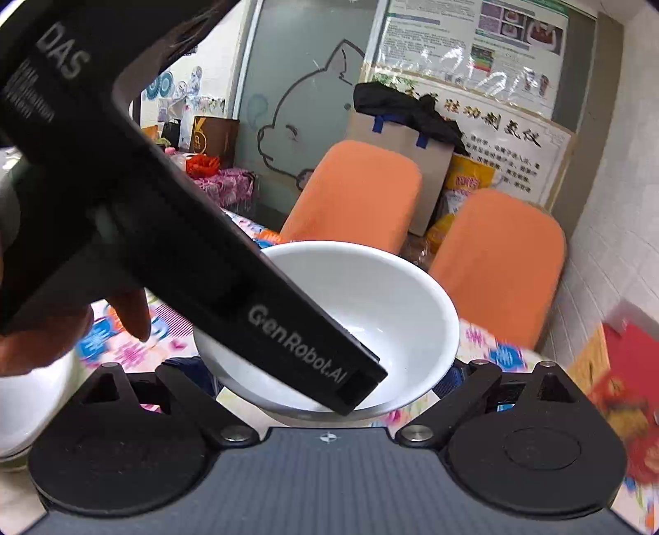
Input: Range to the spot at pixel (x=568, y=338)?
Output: 71.2 centimetres
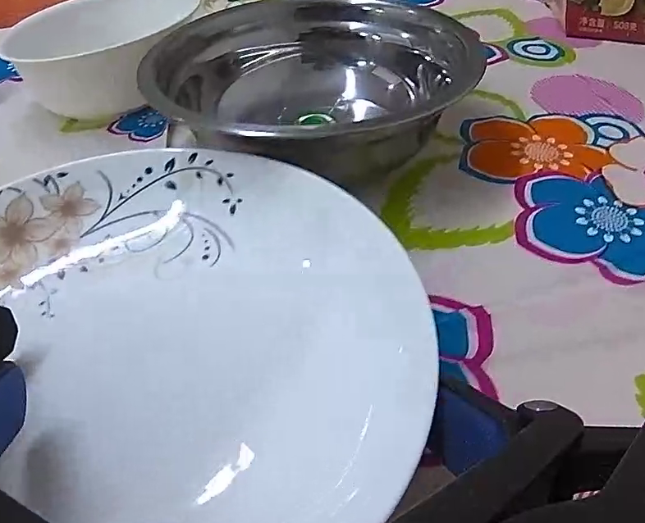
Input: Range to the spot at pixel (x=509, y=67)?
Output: 32.5 centimetres
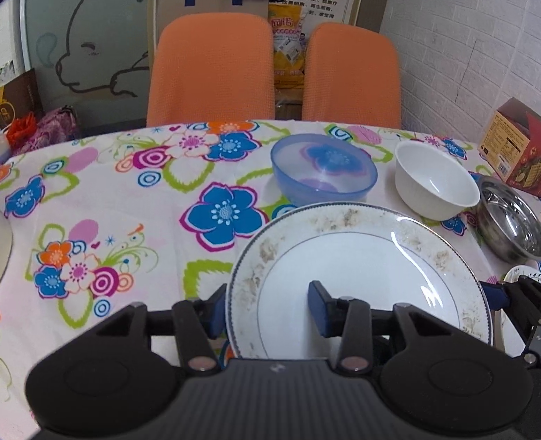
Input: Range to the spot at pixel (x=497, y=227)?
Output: 20.0 centimetres
